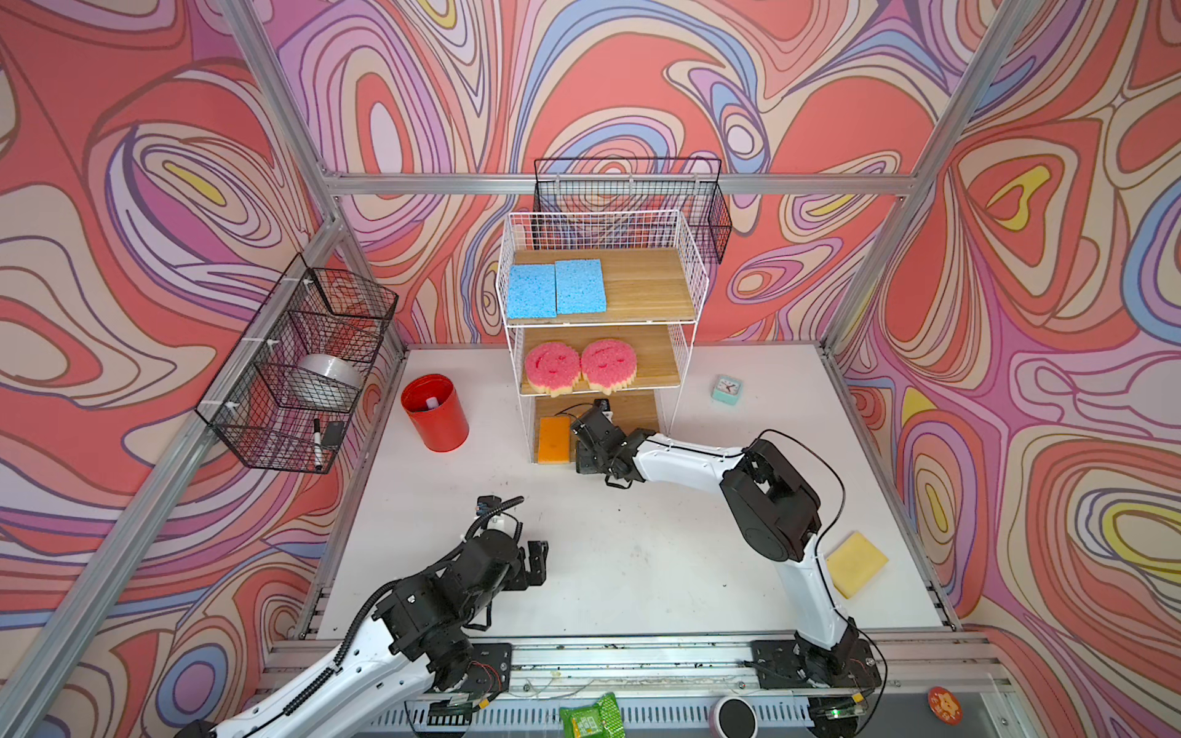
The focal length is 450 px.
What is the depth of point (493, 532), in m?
0.614
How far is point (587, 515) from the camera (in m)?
0.920
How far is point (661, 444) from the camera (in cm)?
68.7
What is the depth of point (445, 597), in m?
0.580
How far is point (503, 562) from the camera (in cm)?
58.3
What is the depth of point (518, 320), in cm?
69.1
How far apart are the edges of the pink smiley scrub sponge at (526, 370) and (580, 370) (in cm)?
9.7
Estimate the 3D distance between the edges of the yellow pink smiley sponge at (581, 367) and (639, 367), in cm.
10.3
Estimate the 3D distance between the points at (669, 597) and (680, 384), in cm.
38.9
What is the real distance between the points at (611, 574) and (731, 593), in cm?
22.2
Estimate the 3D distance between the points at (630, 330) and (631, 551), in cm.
43.7
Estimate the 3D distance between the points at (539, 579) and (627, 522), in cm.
26.2
